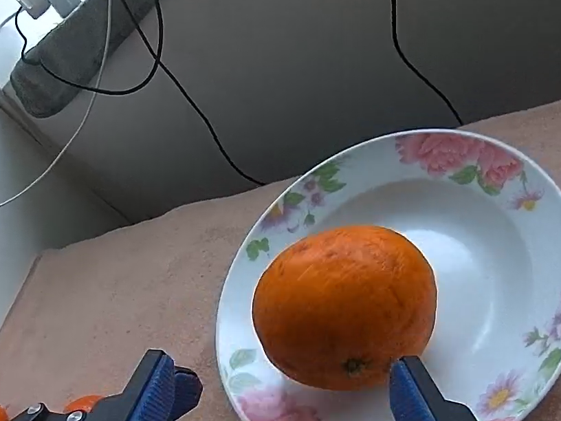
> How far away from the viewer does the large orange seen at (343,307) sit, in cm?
About 15 cm
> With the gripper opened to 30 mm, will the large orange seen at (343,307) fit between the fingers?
No
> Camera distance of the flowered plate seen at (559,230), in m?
About 0.15 m
